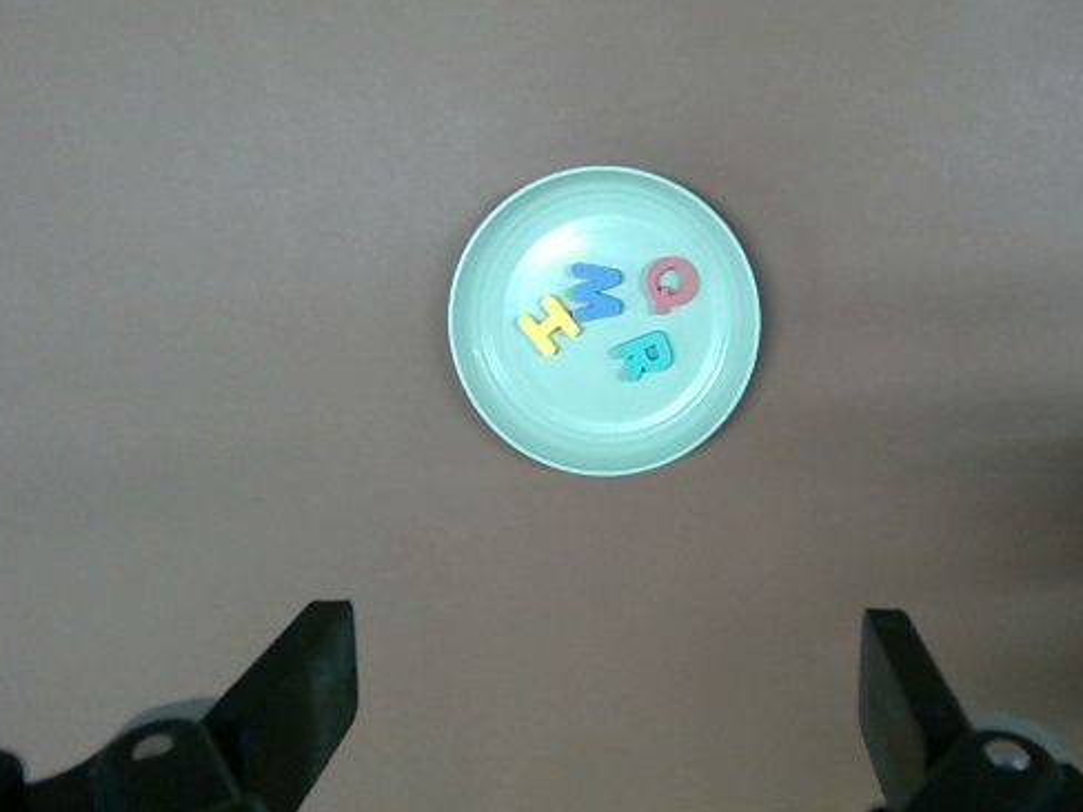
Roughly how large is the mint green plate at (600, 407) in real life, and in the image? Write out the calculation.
Physical size ≈ 20.0 cm
Edges: (449, 320), (760, 320)
Size in pixels = 760 − 449 = 311 px
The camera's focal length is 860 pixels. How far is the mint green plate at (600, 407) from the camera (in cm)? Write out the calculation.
Distance from the camera = focal length × physical size / size in pixels = 860 × 20.0 / 311 = 55.3 cm
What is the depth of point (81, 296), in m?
0.572
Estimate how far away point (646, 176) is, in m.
0.539
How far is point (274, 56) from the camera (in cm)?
55.5
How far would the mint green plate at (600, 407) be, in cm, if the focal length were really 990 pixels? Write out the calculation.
Distance from the camera = focal length × physical size / size in pixels = 990 × 20.0 / 311 = 63.7 cm
